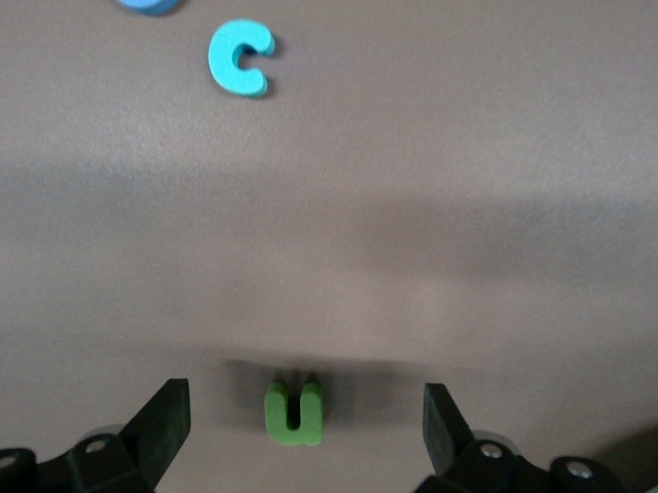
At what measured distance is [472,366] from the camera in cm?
16.2

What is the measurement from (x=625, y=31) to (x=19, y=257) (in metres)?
0.25

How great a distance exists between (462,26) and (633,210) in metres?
0.09

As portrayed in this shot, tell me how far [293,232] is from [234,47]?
2.74 inches

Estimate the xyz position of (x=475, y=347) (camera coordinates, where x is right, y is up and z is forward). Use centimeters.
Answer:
(5.8, -3.9, 16.0)

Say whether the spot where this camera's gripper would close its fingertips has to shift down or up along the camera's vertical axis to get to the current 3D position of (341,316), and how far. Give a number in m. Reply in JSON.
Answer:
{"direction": "up", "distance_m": 0.036}

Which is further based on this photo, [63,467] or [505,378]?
[505,378]

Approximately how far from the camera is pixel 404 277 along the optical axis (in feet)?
0.52

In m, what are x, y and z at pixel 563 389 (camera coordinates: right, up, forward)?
(0.094, -0.057, 0.161)

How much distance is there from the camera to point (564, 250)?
15.2 centimetres

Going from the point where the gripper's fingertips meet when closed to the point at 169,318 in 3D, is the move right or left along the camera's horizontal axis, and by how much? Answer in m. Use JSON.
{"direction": "left", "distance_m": 0.058}

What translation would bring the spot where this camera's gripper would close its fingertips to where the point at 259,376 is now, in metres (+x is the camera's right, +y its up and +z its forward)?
(-0.020, 0.009, 0.004)

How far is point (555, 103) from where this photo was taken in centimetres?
14.3

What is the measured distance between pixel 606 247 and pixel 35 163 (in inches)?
8.93

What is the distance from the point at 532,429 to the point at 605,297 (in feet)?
0.20

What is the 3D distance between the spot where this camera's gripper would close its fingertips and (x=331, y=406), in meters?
0.01

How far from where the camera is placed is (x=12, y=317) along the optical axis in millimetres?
172

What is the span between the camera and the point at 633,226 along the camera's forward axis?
149 millimetres

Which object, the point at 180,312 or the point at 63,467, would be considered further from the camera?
the point at 180,312

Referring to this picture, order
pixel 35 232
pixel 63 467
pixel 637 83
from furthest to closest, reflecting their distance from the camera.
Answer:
pixel 35 232 → pixel 637 83 → pixel 63 467

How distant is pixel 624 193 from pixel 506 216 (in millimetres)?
44

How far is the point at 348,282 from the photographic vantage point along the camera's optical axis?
15.9cm

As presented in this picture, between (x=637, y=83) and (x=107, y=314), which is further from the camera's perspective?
(x=107, y=314)

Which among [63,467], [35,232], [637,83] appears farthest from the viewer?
[35,232]

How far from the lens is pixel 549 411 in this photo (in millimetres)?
163

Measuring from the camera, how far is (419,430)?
16.8cm

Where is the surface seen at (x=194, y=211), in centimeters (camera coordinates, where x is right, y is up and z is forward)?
(-5.5, 1.6, 15.8)
